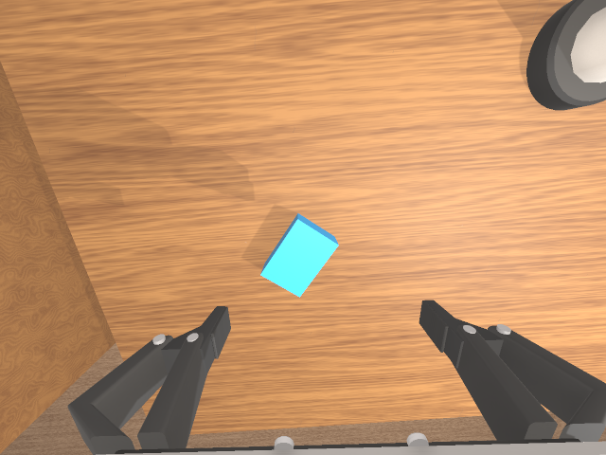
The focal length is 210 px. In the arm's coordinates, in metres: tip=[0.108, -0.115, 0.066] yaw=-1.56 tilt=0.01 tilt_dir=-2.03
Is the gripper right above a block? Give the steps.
Block: at (299, 255)
Going straight down, the gripper lands at: (314, 247)
Offset right in the image ≈ -0.015 m
Offset up in the image ≈ -0.008 m
Image right, in the arm's axes = (cos(yaw), sin(yaw)) = (cos(-1.56), sin(-1.56)) = (0.011, -1.000)
Image up, in the arm's axes = (-sin(yaw), cos(yaw)) = (1.000, 0.011)
Move = offset right × image right + offset up × image up = -0.015 × (0.011, -1.000) + (-0.008) × (1.000, 0.011) = (-0.008, 0.015) m
Target = tip + move = (0.108, -0.115) + (-0.008, 0.015) = (0.100, -0.100) m
Distance to move = √((-0.008)² + 0.015²) = 0.017 m
Lined up (within 0.02 m)? 0.017 < 0.02, so yes
